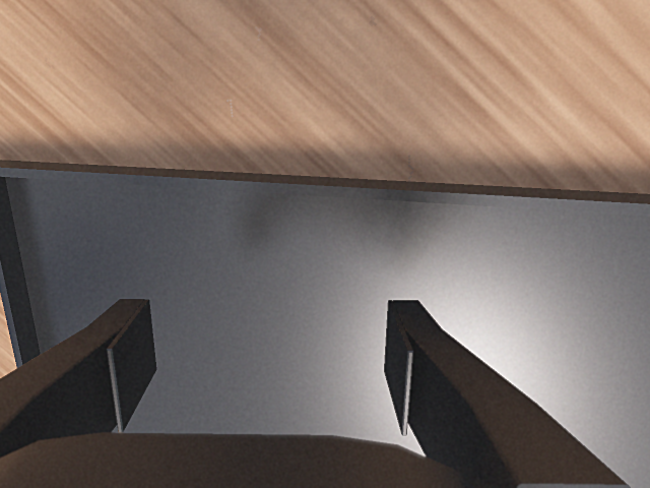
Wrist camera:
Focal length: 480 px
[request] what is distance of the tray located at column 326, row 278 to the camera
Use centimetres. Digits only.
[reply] 16.8
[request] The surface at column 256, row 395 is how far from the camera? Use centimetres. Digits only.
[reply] 19.0
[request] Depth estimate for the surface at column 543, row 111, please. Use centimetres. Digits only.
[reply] 14.3
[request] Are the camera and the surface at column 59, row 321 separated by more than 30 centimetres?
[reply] No
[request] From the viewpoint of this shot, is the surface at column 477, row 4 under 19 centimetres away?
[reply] Yes
